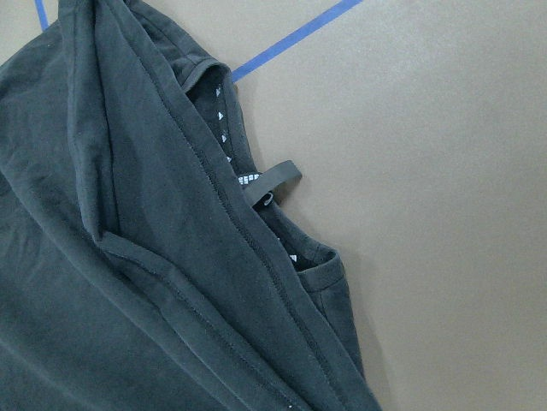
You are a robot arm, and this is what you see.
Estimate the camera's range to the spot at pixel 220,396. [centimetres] Around 28.2 cm
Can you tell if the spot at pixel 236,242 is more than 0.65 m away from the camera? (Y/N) N
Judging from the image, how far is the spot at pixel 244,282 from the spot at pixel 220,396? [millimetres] Around 83 mm
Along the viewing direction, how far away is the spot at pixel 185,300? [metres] Around 0.303 m
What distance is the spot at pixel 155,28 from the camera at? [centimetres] Around 36.8 cm
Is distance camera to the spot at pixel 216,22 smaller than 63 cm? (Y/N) Y
